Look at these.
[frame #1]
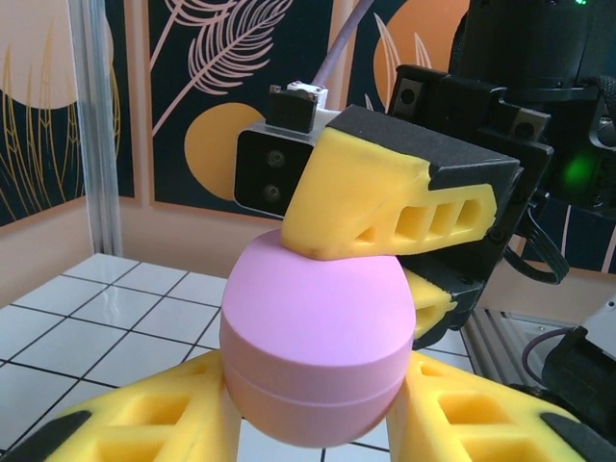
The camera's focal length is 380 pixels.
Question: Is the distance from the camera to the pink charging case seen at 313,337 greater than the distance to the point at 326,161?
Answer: nope

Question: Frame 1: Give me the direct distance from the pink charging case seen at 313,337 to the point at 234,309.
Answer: That's roughly 1.6 centimeters.

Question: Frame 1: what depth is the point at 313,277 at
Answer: Looks like 8.1 centimeters.

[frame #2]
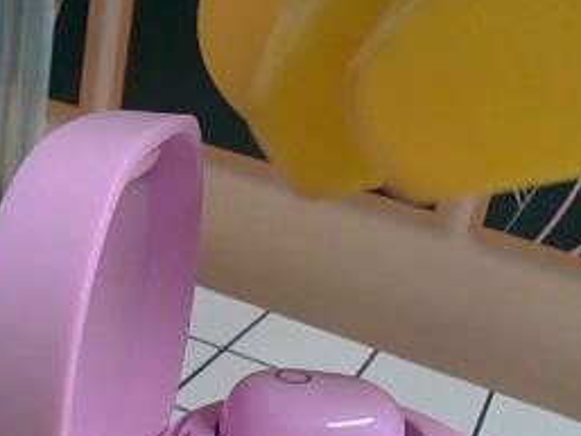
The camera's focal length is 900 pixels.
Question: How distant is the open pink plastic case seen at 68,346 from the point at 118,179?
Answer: Somewhere around 1.5 centimeters.

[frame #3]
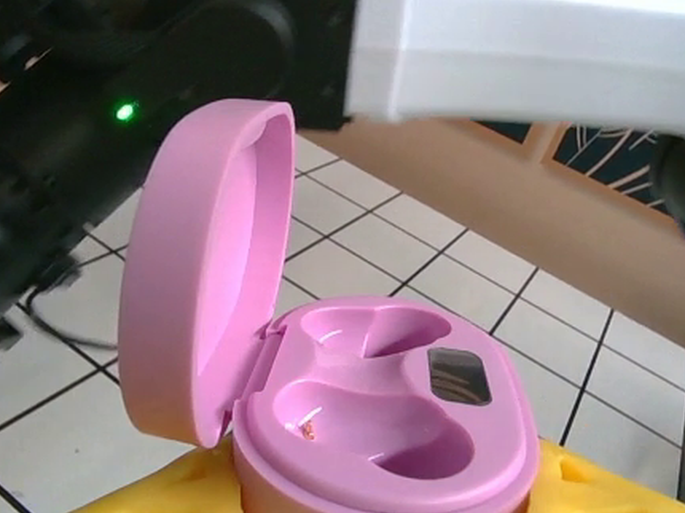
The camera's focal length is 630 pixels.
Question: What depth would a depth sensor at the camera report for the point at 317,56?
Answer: Approximately 20.3 centimeters.

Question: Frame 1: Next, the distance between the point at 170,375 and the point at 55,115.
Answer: approx 71.0 centimeters

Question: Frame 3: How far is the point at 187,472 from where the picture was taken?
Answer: The camera is 7.9 centimeters from the point at 187,472.

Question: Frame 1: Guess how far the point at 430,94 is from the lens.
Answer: 14.8 centimeters.

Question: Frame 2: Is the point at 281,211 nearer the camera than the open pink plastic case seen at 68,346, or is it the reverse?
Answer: I'd say the open pink plastic case seen at 68,346.

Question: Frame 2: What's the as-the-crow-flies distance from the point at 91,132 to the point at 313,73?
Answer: The distance is about 4.4 centimeters.

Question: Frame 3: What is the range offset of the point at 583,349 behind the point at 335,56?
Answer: Depth difference is 44.6 centimeters.

